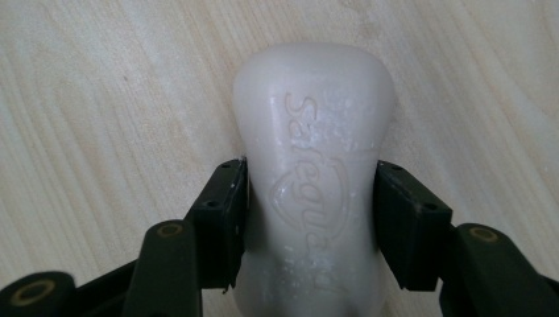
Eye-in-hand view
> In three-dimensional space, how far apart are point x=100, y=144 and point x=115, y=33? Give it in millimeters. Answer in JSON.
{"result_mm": 43}
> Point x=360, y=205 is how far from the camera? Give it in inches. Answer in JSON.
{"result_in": 3.1}
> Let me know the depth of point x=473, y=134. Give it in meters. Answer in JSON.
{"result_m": 0.110}
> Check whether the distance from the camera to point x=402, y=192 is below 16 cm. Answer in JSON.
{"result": true}
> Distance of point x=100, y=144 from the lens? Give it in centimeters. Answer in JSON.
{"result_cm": 11.1}
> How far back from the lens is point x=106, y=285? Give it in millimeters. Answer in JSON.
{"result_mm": 62}
